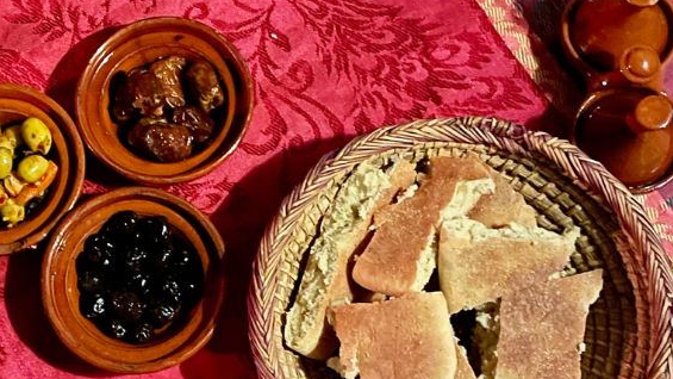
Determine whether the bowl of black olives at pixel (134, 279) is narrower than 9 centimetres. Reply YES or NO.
NO
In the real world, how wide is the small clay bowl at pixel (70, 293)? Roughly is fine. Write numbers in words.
thirteen centimetres
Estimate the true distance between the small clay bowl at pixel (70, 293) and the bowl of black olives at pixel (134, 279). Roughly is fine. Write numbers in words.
four centimetres
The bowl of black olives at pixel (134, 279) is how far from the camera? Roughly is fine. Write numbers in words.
one hundred eight centimetres
